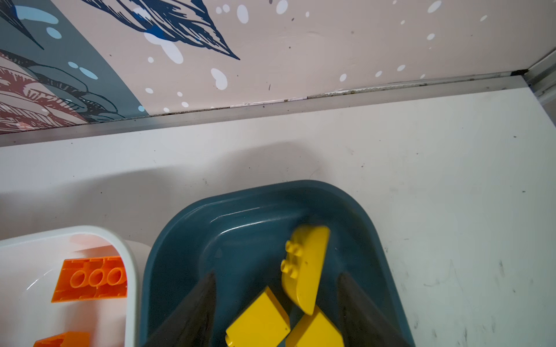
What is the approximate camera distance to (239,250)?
192 millimetres

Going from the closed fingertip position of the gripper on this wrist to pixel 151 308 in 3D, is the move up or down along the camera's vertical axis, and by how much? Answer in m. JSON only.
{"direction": "down", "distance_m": 0.034}

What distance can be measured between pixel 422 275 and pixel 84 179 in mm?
374

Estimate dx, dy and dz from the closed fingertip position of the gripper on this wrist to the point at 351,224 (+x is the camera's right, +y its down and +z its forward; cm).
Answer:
(6.0, -1.0, 6.2)

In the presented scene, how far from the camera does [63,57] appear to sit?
0.20 meters

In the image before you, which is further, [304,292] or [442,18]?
[442,18]

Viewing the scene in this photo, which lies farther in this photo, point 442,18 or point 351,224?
point 442,18

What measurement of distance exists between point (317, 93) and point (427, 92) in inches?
5.79

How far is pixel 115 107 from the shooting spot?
263 mm

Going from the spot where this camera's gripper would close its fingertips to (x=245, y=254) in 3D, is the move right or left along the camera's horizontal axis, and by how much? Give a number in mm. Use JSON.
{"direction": "left", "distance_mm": 30}

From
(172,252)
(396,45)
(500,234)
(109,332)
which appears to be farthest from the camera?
(396,45)

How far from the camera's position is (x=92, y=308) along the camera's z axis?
0.18m

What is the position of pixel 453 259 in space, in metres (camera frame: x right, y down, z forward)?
(0.172, 0.082, 0.191)

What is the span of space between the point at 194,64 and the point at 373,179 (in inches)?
9.43

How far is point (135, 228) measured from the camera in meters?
0.20

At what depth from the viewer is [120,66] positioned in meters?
0.22

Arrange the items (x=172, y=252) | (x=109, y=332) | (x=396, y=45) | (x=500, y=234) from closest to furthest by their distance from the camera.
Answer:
(x=172, y=252) → (x=109, y=332) → (x=500, y=234) → (x=396, y=45)

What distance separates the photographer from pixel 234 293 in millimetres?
180

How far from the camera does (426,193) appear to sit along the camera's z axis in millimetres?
213

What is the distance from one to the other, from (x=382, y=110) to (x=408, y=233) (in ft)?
0.46

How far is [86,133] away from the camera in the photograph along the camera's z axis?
266 mm

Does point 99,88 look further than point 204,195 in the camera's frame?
Yes

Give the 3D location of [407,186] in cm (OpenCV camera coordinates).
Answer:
(14.4, 1.7, 21.6)

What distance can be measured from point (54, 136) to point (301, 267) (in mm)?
362

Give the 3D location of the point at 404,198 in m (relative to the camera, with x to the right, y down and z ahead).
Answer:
(0.138, 0.029, 0.212)

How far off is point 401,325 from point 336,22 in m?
0.25

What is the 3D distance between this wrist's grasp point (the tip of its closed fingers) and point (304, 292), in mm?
74
